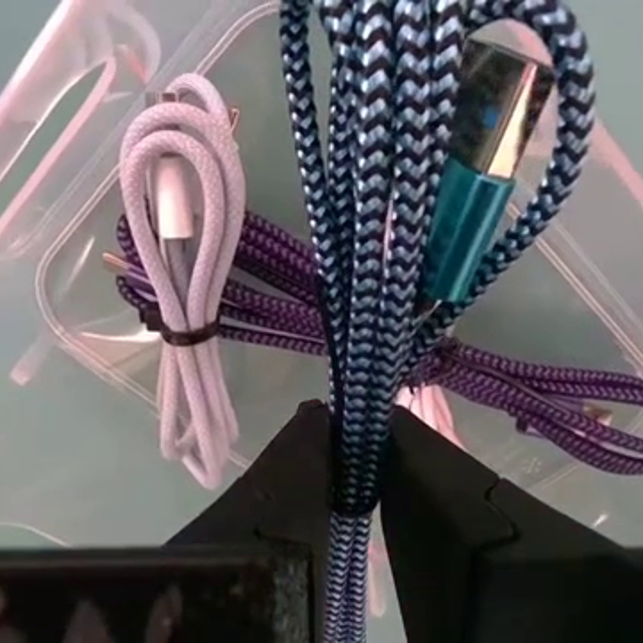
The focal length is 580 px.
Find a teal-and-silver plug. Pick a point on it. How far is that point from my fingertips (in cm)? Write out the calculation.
Where the fingertips would meet: pixel (355, 428), depth: about 11.0 cm
Teal-and-silver plug: pixel (504, 79), depth: about 8.3 cm
Ahead = object depth - fingertip depth = 8.3 - 11.0 = -2.7 cm
Right of the fingertips: about 1.9 cm
Down from the fingertips: about -5.5 cm
Straight-line distance = sqrt(ahead^2 + right^2 + down^2) = sqrt((-2.7)^2 + 1.9^2 + (-5.5)^2) = 6.4 cm
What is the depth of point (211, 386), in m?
0.150
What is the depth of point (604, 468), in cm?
16.7
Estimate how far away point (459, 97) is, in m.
0.084
